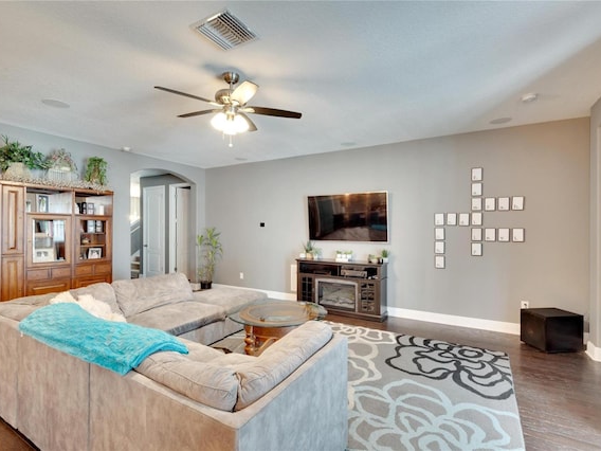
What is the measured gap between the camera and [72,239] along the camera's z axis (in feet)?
14.1

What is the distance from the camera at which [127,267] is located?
5233 mm

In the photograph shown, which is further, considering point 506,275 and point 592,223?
point 506,275

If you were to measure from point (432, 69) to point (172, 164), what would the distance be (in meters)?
5.12

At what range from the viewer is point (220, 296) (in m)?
3.95

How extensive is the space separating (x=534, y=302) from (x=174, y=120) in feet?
16.8

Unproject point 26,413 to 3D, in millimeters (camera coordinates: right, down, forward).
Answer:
(-1687, 1159, 1904)

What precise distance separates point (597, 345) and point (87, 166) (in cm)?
693

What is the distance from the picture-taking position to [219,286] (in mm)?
6531

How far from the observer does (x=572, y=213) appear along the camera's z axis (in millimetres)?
3655

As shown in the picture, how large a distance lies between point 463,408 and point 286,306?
6.03 ft

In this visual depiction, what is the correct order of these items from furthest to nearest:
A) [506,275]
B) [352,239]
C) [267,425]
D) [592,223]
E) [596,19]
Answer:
[352,239], [506,275], [592,223], [596,19], [267,425]

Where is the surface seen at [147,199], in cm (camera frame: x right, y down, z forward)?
(-376, -64, 754)

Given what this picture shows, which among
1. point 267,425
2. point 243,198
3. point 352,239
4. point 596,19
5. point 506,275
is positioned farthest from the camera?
point 243,198

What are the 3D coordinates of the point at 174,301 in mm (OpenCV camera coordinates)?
(-1515, 908, 3665)

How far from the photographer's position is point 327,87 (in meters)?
2.90

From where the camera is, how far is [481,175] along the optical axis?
416 cm

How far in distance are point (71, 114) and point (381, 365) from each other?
4.49 m

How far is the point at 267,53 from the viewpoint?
235cm

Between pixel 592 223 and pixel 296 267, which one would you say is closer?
pixel 592 223

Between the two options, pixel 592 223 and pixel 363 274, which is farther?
pixel 363 274

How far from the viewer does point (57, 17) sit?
6.50 feet

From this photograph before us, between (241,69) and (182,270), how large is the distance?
5511mm
